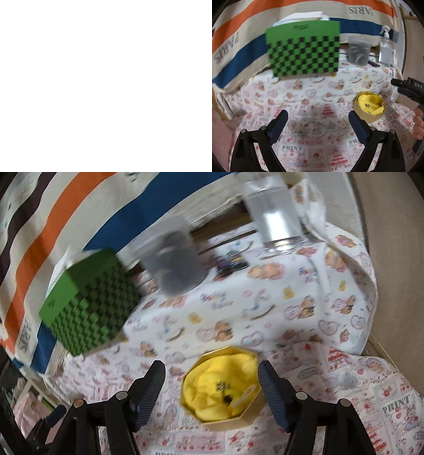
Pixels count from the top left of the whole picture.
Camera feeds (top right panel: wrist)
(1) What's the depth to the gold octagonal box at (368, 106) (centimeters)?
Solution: 25.5cm
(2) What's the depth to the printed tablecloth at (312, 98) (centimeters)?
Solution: 27.7cm
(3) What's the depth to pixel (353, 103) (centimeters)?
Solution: 29.3cm
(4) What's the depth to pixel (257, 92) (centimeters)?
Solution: 23.7cm
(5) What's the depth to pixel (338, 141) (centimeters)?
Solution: 17.6cm
